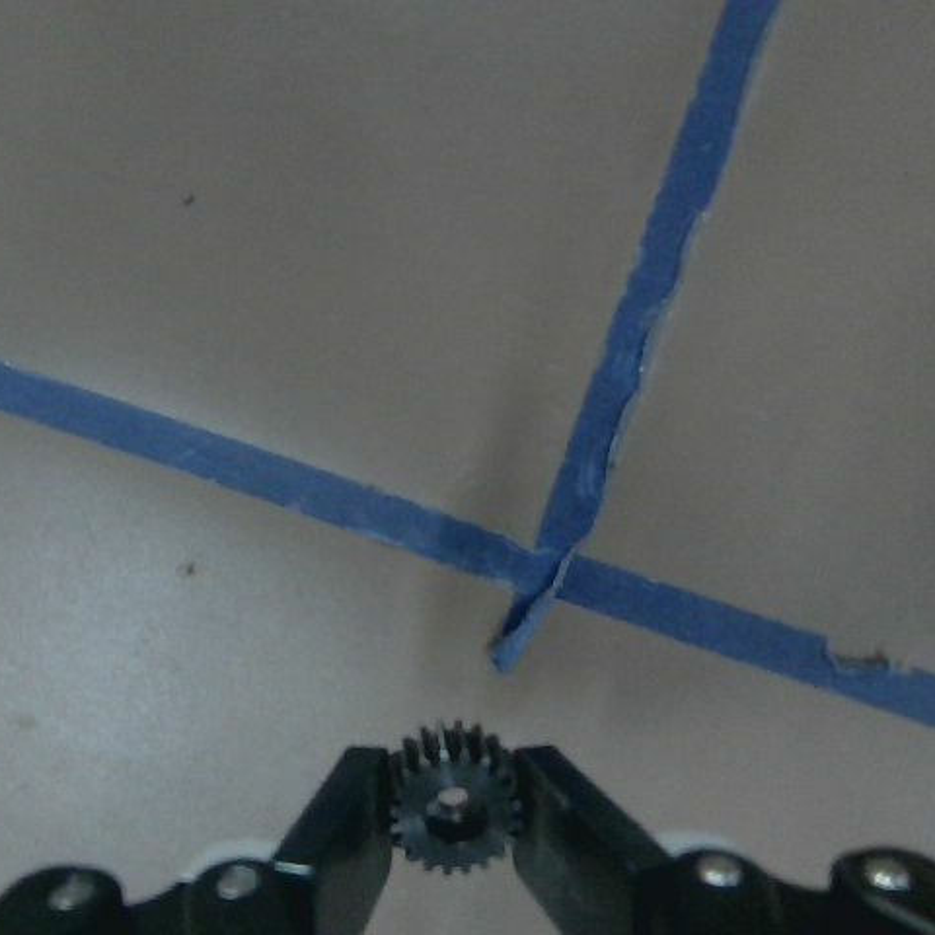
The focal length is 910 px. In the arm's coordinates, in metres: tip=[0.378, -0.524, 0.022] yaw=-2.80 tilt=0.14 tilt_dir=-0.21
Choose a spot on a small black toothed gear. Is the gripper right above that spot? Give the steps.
Small black toothed gear: pixel (445, 803)
Going straight down, the gripper lands at: (454, 748)
Error right in the image ~ -0.001 m
Error up in the image ~ 0.004 m
Image right, in the arm's axes = (cos(yaw), sin(yaw)) = (cos(-2.80), sin(-2.80)) = (-0.942, -0.335)
Image up, in the arm's axes = (-sin(yaw), cos(yaw)) = (0.335, -0.942)
Move = error right * image right + error up * image up = -0.001 * (-0.942, -0.335) + 0.004 * (0.335, -0.942) = (0.002, -0.003) m
New position = tip + move = (0.378, -0.524) + (0.002, -0.003) = (0.380, -0.527) m
Distance to move = sqrt(0.002**2 + (-0.003)**2) = 0.004 m
Lined up (within 0.02 m)? 0.004 < 0.02, so yes
